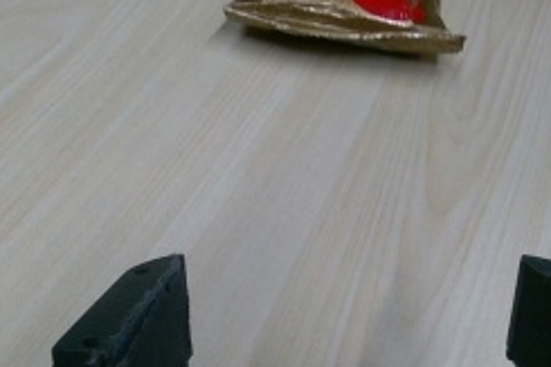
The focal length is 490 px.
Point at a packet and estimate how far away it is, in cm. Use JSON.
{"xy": [342, 12], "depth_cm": 19.2}
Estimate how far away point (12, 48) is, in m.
0.19
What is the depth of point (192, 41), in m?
0.20
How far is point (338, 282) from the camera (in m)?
0.15
